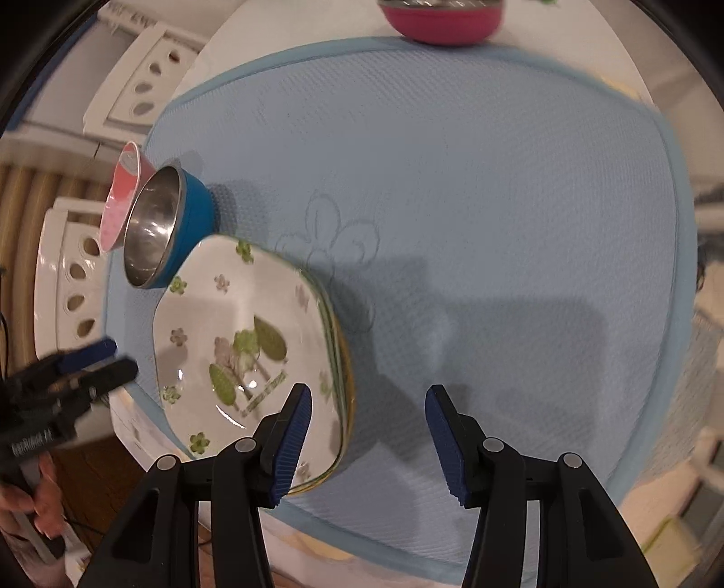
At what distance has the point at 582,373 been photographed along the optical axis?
10.8 centimetres

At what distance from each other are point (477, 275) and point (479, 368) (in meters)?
0.05

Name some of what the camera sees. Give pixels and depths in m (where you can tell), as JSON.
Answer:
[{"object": "blue placemat", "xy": [498, 226], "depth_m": 0.125}, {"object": "floral plate", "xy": [235, 344]}]

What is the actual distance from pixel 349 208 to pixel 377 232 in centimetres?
2.4

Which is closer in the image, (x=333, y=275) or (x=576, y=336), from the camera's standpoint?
(x=576, y=336)

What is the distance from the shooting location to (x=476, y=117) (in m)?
0.13

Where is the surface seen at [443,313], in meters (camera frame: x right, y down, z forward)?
(0.040, -0.002, 0.136)

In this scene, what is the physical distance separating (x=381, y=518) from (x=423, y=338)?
12.7cm

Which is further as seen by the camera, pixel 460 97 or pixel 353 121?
pixel 353 121

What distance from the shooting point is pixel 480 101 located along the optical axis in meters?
0.12

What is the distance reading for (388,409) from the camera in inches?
5.94

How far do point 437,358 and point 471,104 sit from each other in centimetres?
15.5

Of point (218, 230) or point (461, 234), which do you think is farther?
point (218, 230)

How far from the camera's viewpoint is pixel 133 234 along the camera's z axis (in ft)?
0.68

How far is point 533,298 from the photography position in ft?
0.39

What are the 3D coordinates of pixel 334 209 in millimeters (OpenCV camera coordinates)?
(-17, -65, 159)

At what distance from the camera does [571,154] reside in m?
0.11

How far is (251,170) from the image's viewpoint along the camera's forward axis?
0.19 m
